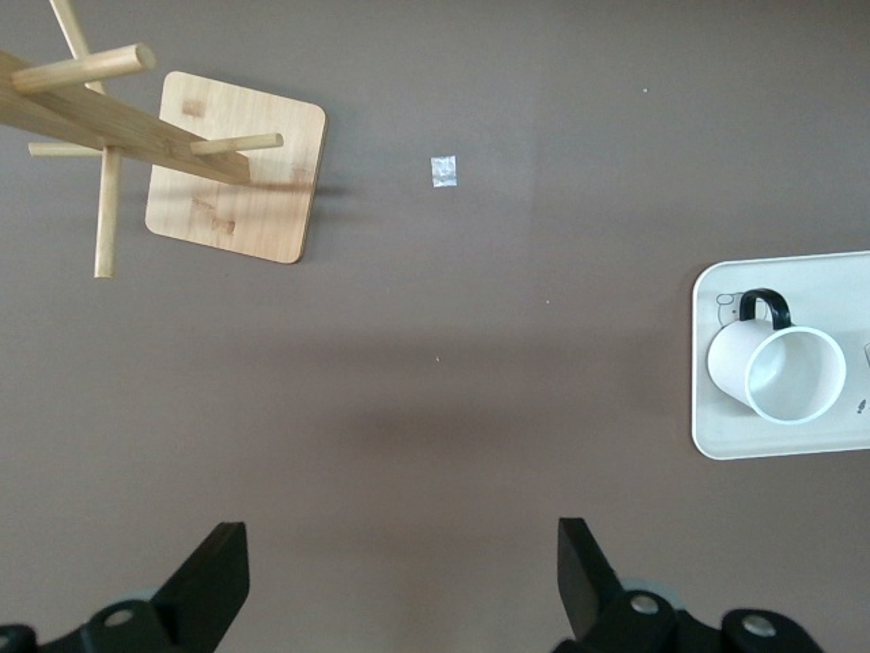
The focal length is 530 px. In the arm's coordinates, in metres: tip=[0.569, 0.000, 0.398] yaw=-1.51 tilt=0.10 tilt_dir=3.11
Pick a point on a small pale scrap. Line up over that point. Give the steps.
Small pale scrap: at (442, 163)
Going straight down, the gripper lands at: (433, 319)
Offset right in the image ≈ 0.013 m
Offset up in the image ≈ 0.160 m
Image right, in the arm's axes = (cos(yaw), sin(yaw)) = (cos(-1.51), sin(-1.51)) = (0.061, -0.998)
Image up, in the arm's axes = (-sin(yaw), cos(yaw)) = (0.998, 0.061)
Move = offset right * image right + offset up * image up = 0.013 * (0.061, -0.998) + 0.160 * (0.998, 0.061) = (0.160, -0.003) m
New position = tip + move = (0.569, 0.000) + (0.160, -0.003) = (0.729, -0.003) m
Distance to move = sqrt(0.160^2 + (-0.003)^2) = 0.160 m
Lined up before the move (within 0.02 m)? 0.160 >= 0.02, so no
